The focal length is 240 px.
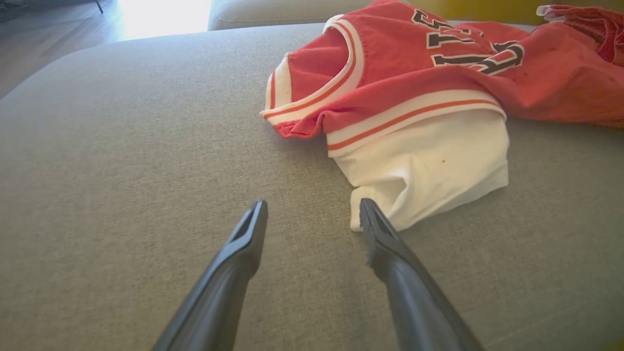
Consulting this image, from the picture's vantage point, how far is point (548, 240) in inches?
5.96

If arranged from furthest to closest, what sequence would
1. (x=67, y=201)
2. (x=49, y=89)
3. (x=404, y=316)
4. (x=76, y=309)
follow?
(x=49, y=89) → (x=67, y=201) → (x=76, y=309) → (x=404, y=316)

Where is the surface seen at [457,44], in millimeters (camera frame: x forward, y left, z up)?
(195, -121, 118)

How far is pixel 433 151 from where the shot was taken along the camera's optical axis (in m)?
0.151

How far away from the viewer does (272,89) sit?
17.9 centimetres

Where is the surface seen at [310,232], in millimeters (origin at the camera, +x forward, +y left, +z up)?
(142, 1, -28)

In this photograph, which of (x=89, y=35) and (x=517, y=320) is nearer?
(x=517, y=320)

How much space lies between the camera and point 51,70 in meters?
0.275

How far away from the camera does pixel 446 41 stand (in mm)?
195

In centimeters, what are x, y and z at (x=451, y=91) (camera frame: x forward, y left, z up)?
(15.5, -9.1, 6.2)

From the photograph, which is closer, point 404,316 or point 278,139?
point 404,316

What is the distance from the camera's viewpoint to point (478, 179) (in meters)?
0.140

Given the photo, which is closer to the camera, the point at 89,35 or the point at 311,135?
the point at 311,135

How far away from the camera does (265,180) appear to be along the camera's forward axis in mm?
159

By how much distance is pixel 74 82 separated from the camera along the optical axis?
0.795 ft

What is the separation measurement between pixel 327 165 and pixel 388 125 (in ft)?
0.157

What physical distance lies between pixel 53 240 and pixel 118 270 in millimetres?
49

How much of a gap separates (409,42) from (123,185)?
0.239 m

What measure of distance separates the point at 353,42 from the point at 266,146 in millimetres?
102

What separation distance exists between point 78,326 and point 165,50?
0.993ft

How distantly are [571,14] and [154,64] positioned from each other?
0.530 meters

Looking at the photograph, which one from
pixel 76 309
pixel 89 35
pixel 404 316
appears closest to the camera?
pixel 404 316

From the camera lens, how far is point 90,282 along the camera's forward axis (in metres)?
0.119
